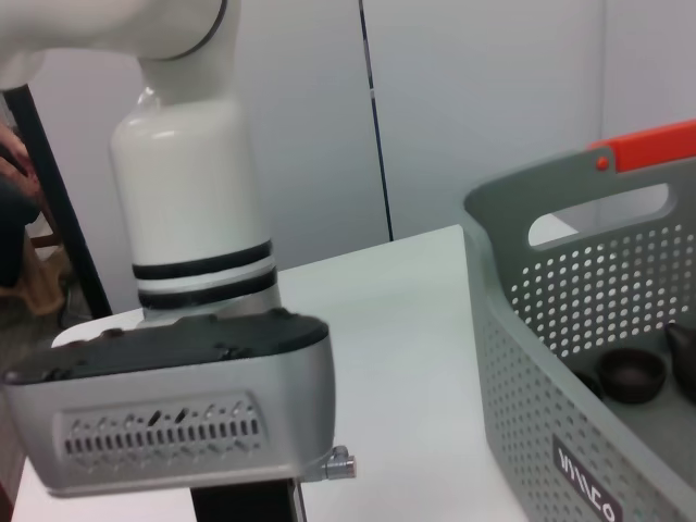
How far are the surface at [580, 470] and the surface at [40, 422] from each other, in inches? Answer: 9.3 inches
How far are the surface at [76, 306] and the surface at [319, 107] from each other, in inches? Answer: 70.0 inches
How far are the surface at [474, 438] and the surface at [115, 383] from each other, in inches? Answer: 13.1 inches
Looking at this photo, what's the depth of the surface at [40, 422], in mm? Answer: 227 millimetres
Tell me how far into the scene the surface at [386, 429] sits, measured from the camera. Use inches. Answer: 20.4 inches
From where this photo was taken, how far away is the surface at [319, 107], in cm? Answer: 82.3 centimetres
